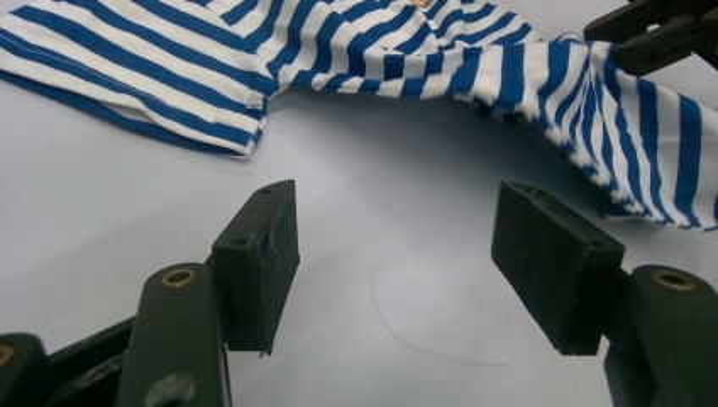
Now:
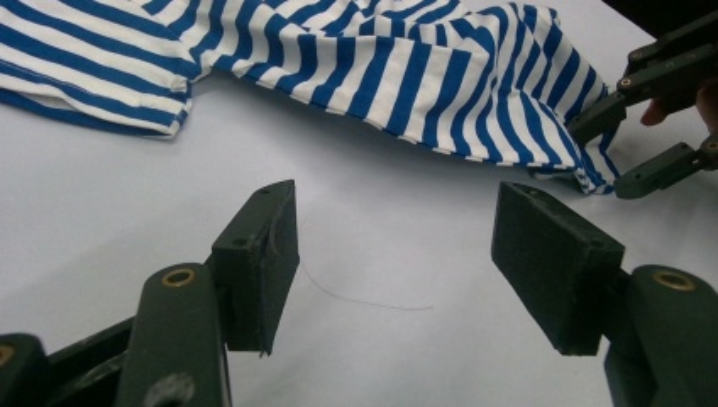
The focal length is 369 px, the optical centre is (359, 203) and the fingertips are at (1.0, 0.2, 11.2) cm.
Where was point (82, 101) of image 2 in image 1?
[160, 113]
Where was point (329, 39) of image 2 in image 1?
[417, 58]
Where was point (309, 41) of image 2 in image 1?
[396, 60]
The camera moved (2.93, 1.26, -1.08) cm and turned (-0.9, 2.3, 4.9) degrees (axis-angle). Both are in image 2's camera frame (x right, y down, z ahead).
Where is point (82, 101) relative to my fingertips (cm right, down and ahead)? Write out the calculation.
Match in image 1: (160, 113)
Lens distortion: small
Corrected for the turn = (160, 113) rotated by (0.9, -2.3, -4.9) degrees = (132, 123)
Parallax in x = 132 − 82 = 50 px
Pixels from centre = 132 − 359 = -227 px
Depth = (focal length × move right − pixels from centre × move ahead) / parallax = (369 × 2.93 − (-227) × (-1.08)) / 50 = (1081.17 − 245.16) / 50 = 836.01 / 50 = 16.7 cm
Right of the camera ≈ -12.7 cm
Down from the camera ≈ -4.7 cm
Offset = (right, down, depth) − fingertips = (-12.7, -4.7, 16.7) − (1.0, 0.2, 11.2) = (-13.7, -4.9, 5.5) cm
Would the fingertips close on that exact spot? no
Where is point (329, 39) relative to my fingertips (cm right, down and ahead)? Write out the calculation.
Match in image 1: (417, 58)
Lens distortion: small
Corrected for the turn = (417, 58) rotated by (0.9, -2.3, -4.9) degrees = (389, 48)
Parallax in x = 389 − 329 = 60 px
Pixels from centre = 389 − 359 = 30 px
Depth = (focal length × move right − pixels from centre × move ahead) / parallax = (369 × 2.93 − 30 × (-1.08)) / 60 = (1081.17 − (-32.4)) / 60 = 1113.57 / 60 = 18.6 cm
Right of the camera = (x − centre x) × depth / focal length = (329 − 359) × 18.6 / 369 = -1.5 cm
Down from the camera = (y − centre y) × depth / focal length = (39 − 203) × 18.6 / 369 = -8.3 cm
Offset = (right, down, depth) − fingertips = (-1.5, -8.3, 18.6) − (1.0, 0.2, 11.2) = (-2.5, -8.5, 7.4) cm
Would the fingertips close on that exact spot? no
